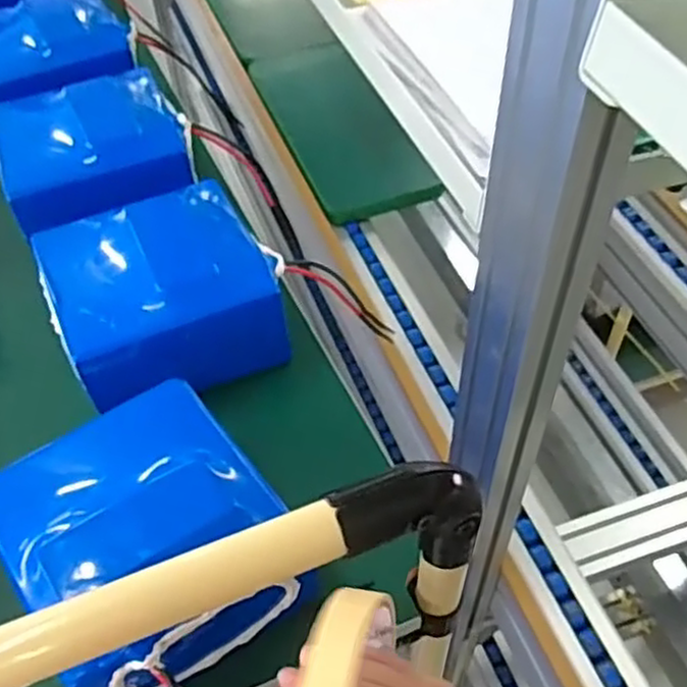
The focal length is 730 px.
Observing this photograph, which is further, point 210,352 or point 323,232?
point 323,232

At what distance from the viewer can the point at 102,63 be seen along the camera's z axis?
75.8 centimetres

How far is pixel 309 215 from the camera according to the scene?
123.7 centimetres

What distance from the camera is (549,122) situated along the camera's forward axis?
1.410ft

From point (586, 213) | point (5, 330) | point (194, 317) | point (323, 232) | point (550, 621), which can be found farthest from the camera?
point (323, 232)

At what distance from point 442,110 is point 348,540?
41.5 cm

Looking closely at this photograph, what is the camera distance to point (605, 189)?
44.7 cm

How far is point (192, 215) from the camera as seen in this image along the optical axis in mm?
558

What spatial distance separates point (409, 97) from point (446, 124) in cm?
5.2

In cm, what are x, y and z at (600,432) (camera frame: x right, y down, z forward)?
(52.0, 19.2, 146.0)

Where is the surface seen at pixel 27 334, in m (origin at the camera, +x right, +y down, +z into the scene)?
(-0.257, 0.000, 0.611)

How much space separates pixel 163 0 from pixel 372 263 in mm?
1555

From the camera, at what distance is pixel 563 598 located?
79.5 centimetres

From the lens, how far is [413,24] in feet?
2.373

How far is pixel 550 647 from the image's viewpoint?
0.760m

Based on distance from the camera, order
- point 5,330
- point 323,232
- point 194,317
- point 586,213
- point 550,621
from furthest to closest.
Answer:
point 323,232
point 550,621
point 5,330
point 194,317
point 586,213

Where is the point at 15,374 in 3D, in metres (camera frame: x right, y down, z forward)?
(-0.257, 0.031, 0.582)

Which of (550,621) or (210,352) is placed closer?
(210,352)

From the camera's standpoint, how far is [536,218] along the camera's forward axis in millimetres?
461

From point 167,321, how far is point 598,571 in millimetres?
691

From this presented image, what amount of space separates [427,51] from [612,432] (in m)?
0.989

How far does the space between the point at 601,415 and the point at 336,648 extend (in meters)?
1.326
